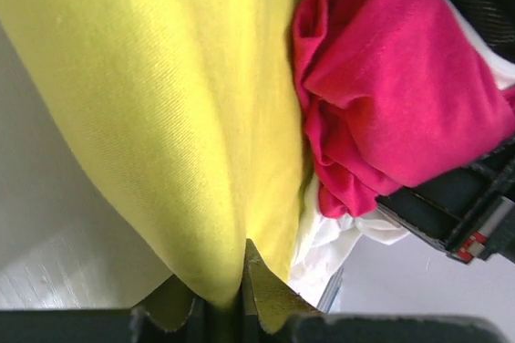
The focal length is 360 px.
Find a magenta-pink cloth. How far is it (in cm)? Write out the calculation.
Location: (401, 98)
Opposite edges: (301, 104), (493, 67)
Apparent size = √((493 - 301)² + (104 - 67)²) = 196 px
True size ≈ 10.0 cm
Distance from the camera = focal length · true size / apparent size = 360 · 10.0 / 196 = 18.4 cm
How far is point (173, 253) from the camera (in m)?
0.09
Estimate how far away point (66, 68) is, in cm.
6.8
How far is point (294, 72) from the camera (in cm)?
18.3
